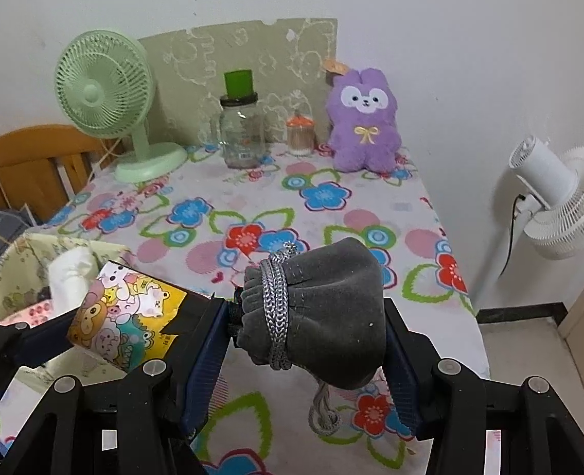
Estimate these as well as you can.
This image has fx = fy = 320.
Between point x=282, y=374 and point x=130, y=356, the nearer to the camera turns out to be point x=130, y=356.
Between point x=360, y=293 and point x=195, y=250, the nearer to the camera turns out to be point x=360, y=293.
Between point x=429, y=449 and point x=96, y=3, the nearer to the camera turns out to be point x=429, y=449.
The distance from the camera to point x=222, y=142 comes out to 57.5 centimeters.
Point x=96, y=3 and point x=360, y=293 sit about 86.8 centimeters from each other.
